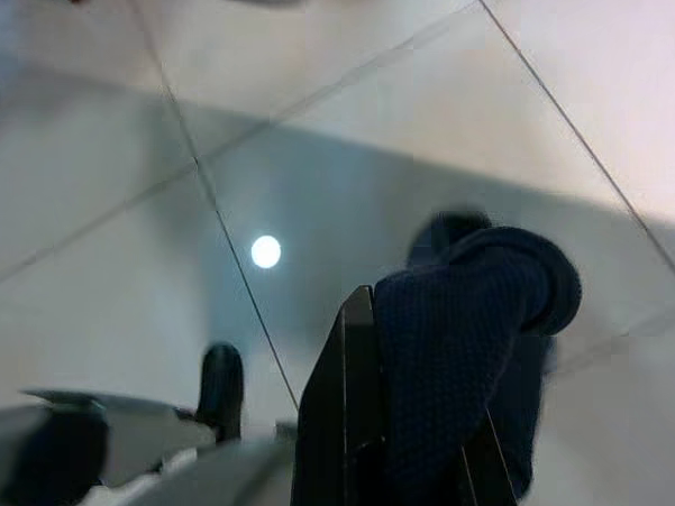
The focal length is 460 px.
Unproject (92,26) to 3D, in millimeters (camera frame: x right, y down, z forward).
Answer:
(-493, -457, 907)

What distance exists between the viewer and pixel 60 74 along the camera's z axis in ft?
2.98

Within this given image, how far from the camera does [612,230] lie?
0.57 metres

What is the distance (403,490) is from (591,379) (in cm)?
58.6

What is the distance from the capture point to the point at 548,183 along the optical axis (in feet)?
1.96

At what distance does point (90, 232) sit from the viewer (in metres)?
0.82

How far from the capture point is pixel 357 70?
0.70 m

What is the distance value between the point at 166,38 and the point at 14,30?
0.40 metres

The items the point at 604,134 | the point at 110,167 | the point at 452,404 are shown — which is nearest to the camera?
the point at 452,404

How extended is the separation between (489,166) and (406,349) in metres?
0.59

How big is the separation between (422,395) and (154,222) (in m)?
0.78

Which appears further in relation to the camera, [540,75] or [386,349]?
[540,75]

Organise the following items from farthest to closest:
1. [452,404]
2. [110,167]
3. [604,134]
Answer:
[110,167], [604,134], [452,404]

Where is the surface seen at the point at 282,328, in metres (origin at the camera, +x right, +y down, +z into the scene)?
(-0.081, 0.110, 0.671)

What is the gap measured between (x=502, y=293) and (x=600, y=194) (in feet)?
1.93

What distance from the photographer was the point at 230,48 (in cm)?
80.3

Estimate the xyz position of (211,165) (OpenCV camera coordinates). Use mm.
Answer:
(-211, -147, 761)

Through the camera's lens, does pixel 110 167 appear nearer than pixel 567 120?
No

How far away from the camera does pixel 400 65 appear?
26.62 inches

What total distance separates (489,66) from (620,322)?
384mm

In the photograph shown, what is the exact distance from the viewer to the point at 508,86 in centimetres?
62.7

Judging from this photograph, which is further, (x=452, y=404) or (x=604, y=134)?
(x=604, y=134)

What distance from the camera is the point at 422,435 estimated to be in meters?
0.07
